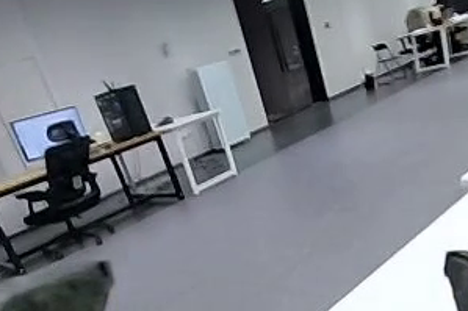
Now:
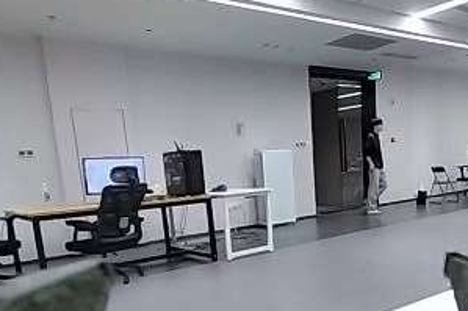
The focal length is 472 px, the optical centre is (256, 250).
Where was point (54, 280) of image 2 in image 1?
on the gripper
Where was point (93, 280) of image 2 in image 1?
on the gripper
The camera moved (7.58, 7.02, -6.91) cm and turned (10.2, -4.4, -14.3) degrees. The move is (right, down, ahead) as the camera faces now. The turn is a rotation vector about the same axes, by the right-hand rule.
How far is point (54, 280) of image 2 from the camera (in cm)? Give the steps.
In image 1: it moves with the camera, so can't triangulate
Depth by eye ≈ 7.7 cm
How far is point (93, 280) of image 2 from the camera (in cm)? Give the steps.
In image 1: it moves with the camera, so can't triangulate
Depth by eye ≈ 8.8 cm
